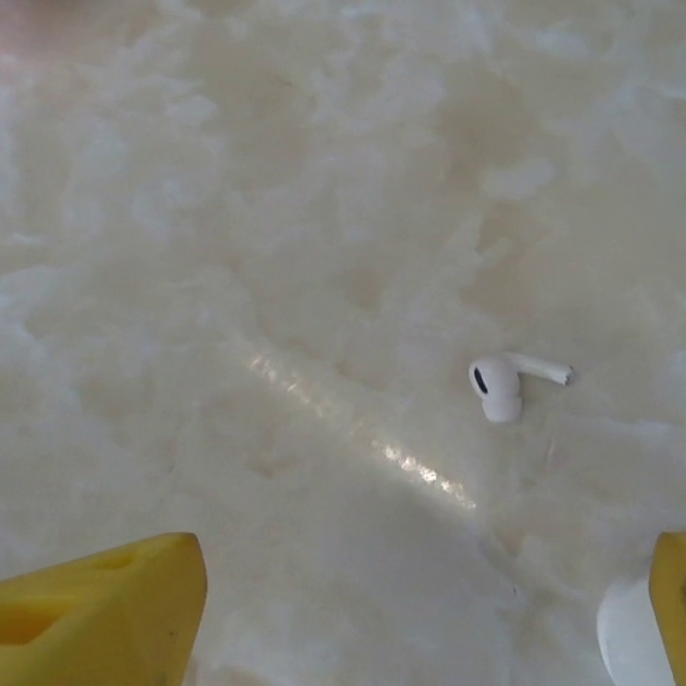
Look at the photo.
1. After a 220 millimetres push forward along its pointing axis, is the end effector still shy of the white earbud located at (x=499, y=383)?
No
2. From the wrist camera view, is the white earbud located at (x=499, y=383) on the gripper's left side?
No
